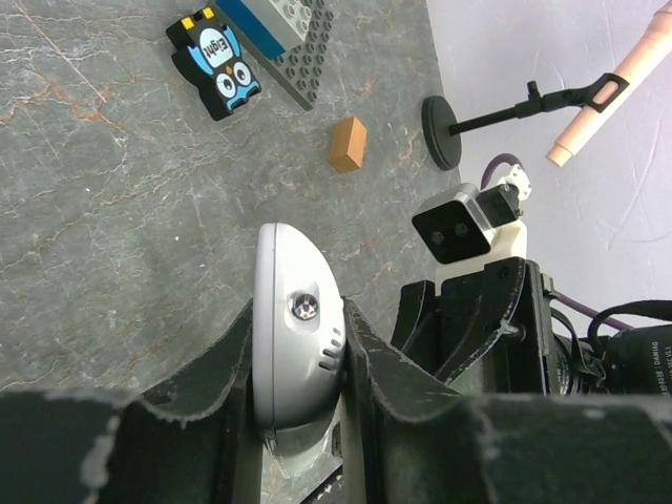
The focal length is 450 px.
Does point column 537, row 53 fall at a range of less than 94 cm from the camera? Yes
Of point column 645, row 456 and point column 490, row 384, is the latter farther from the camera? Yes
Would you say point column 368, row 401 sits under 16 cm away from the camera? Yes
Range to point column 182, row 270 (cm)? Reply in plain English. The depth at point column 182, row 270 is 29.1 cm.
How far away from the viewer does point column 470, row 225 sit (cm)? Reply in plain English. Measured from the camera, point column 470, row 225 is 28.0 cm away.
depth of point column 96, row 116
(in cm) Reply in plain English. Seen from the camera, point column 96, row 116 lies at a depth of 25.6 cm.
